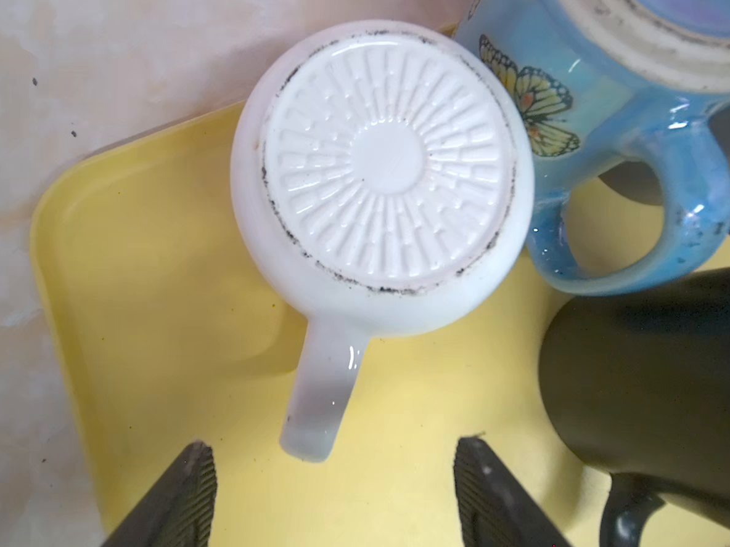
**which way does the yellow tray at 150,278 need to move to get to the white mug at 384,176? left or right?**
Right

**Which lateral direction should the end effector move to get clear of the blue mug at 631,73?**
Left

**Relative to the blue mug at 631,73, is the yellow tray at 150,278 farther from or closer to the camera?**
Farther

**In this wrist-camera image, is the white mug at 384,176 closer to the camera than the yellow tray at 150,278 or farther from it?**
Closer

